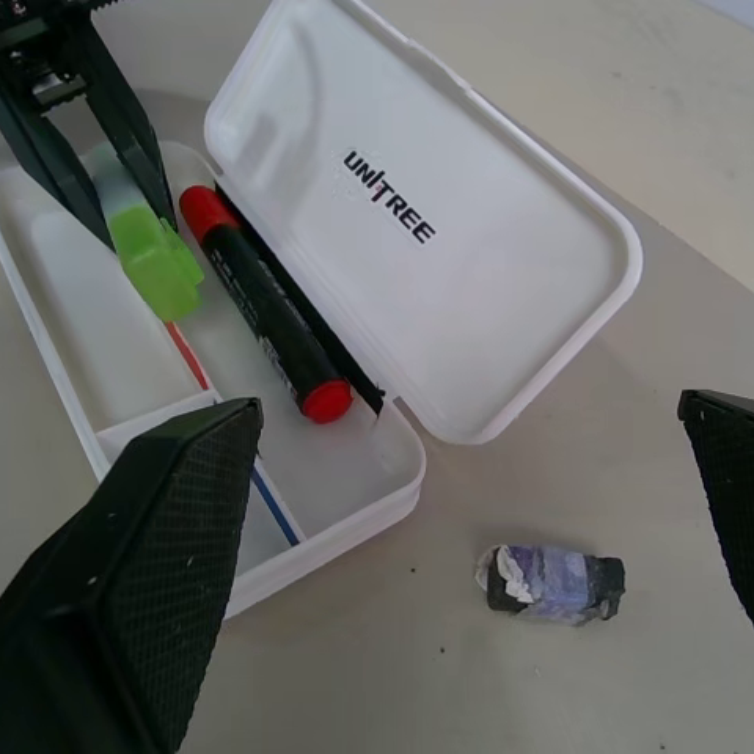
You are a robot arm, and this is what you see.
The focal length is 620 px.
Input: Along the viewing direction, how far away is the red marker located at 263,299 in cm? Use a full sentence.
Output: Relative to the camera, the red marker located at 263,299 sits at a depth of 21 cm.
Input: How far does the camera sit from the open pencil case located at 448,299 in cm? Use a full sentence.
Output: The open pencil case located at 448,299 sits 19 cm from the camera.
